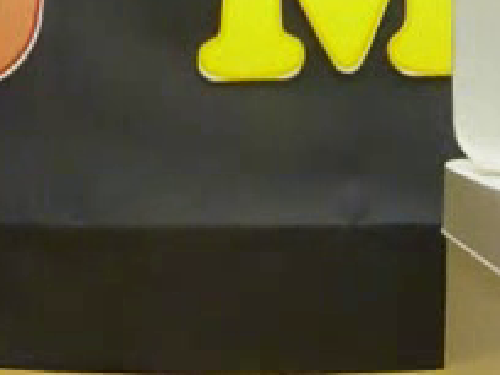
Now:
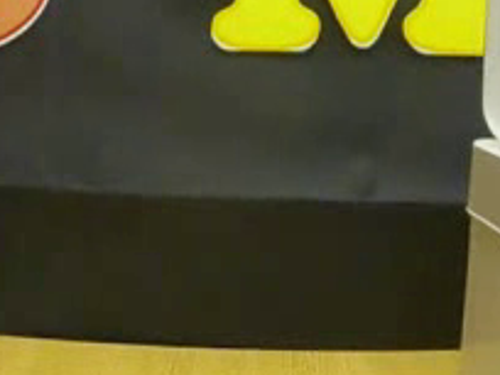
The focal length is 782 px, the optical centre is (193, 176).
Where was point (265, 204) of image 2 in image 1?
[258, 232]
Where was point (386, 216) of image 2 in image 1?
[382, 239]
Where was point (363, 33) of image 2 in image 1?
[348, 58]
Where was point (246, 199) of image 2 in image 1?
[238, 228]
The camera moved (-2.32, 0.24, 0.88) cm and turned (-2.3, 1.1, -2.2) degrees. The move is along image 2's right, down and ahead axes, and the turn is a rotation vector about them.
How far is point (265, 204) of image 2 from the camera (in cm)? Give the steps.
Same point in image 1: (258, 232)
Lens distortion: too large to triangulate
Depth ≈ 77.5 cm
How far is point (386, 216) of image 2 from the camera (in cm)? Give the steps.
Same point in image 1: (382, 239)
Lens distortion: too large to triangulate
Depth ≈ 77.6 cm
